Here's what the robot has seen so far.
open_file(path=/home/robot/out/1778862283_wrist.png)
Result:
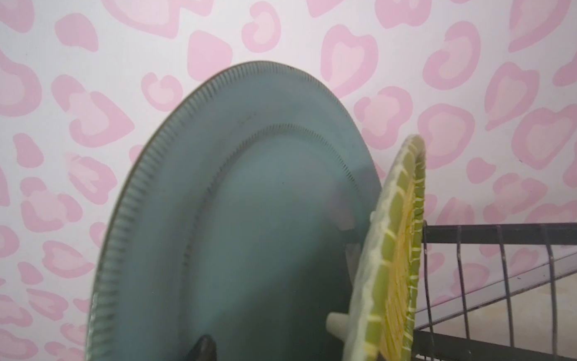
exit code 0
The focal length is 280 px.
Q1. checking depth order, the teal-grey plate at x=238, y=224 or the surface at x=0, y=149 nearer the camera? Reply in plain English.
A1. The teal-grey plate at x=238, y=224.

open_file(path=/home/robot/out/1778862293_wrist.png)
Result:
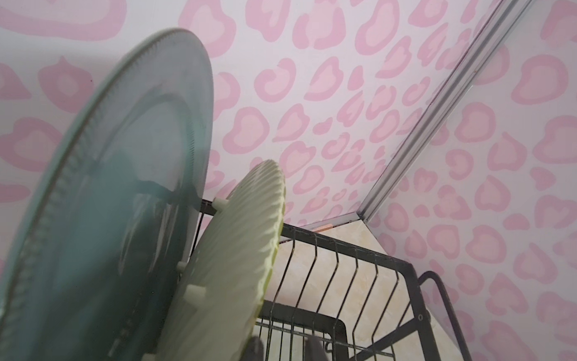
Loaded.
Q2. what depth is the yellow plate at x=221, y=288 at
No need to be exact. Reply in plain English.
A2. It's roughly 0.12 m from the lens.

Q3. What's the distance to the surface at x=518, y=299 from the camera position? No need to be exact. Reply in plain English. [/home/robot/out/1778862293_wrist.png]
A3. About 0.52 m from the camera.

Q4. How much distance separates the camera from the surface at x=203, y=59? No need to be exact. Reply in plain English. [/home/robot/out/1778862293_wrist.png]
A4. It's 0.16 m away.

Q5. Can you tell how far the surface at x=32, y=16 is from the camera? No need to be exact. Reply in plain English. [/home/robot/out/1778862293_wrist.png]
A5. 0.22 m or so.

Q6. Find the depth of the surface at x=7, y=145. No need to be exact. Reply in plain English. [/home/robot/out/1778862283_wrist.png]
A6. About 0.30 m from the camera.

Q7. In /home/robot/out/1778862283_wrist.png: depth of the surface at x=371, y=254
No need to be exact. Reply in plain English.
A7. That's 0.08 m.

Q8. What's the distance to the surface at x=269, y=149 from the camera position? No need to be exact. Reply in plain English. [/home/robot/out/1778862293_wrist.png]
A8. Somewhere near 0.44 m.

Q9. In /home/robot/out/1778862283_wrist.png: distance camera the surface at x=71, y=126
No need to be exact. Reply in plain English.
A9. That's 0.30 m.

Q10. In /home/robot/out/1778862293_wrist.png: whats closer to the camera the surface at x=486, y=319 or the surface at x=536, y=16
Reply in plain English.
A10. The closer one is the surface at x=536, y=16.

